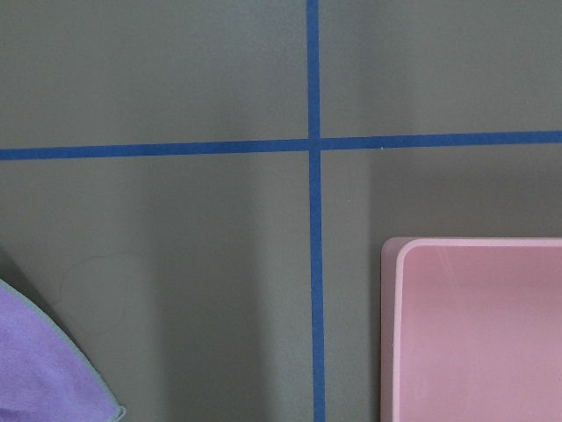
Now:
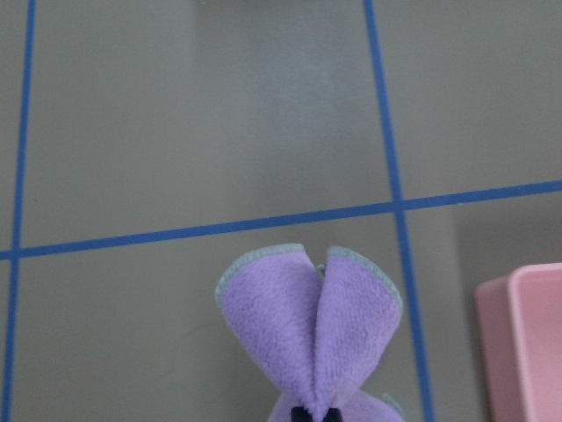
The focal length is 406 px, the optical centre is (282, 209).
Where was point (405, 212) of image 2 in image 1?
[321, 152]
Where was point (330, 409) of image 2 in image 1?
out of view
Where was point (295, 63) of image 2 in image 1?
out of view
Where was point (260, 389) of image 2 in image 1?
[149, 326]
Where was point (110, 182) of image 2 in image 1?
out of view
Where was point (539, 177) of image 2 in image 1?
[476, 125]
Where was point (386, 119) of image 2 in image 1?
[315, 36]
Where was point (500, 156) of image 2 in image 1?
[437, 95]
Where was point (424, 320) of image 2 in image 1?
[325, 271]
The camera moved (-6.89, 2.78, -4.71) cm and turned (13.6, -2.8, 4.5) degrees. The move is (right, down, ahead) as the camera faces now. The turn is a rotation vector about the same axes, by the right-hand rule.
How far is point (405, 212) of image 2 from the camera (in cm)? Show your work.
Match in image 1: (321, 152)
Lens distortion: small
Without the rotation = (321, 152) rotated by (-13.6, 2.8, -4.5) degrees = (340, 245)
Disparity in x = 340 - 405 = -65 px
Pixels from centre = 340 - 282 = 58 px
Depth = (focal length × move right - pixels from centre × move ahead) / disparity = (406 × (-6.89) - 58 × (-4.71)) / (-65) = (-2797.34 - (-273.18)) / (-65) = -2524.16 / (-65) = 38.8 cm
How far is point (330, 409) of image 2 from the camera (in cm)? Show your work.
Match in image 1: out of view, so can't triangulate
Depth by eye ≈ 15.4 cm
